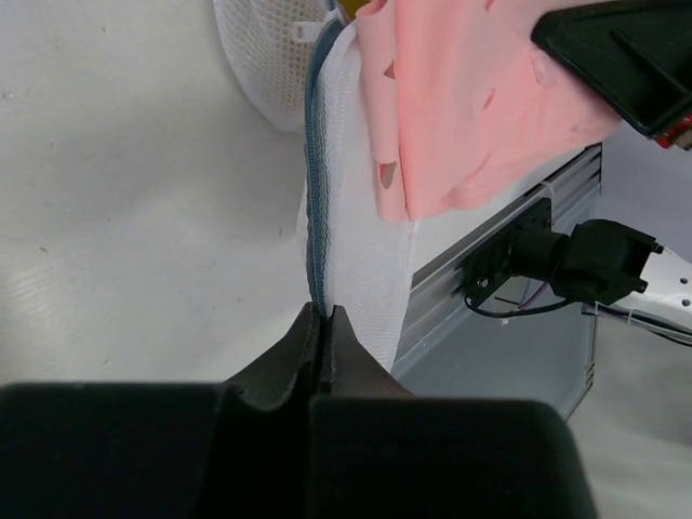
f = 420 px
I'd like to know which is nearer the camera: point [644, 293] or point [163, 321].
[a] point [644, 293] [b] point [163, 321]

[b]

Looking at this photo, what's the depth of point [132, 297]?
[a] 5 inches [b] 10 inches

[b]

Point [564, 209] or point [403, 44]: which one is nearer the camera?
[a] point [403, 44] [b] point [564, 209]

[a]

Distance from camera: which is greater, point [328, 236] or point [215, 209]?
[a] point [328, 236] [b] point [215, 209]

[b]

Measure the straight-line distance from point [163, 321] to point [215, 209].
[a] 2 inches [b] 3 inches [c] 6 inches [d] 1 inch

[b]

